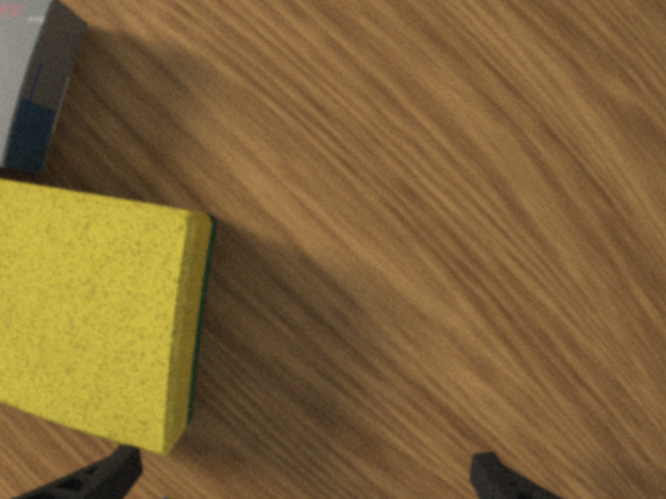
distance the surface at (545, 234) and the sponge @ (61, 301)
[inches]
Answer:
about 5.8 inches
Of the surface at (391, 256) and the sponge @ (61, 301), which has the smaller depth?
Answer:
the sponge @ (61, 301)
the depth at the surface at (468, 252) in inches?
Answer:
about 5.5 inches
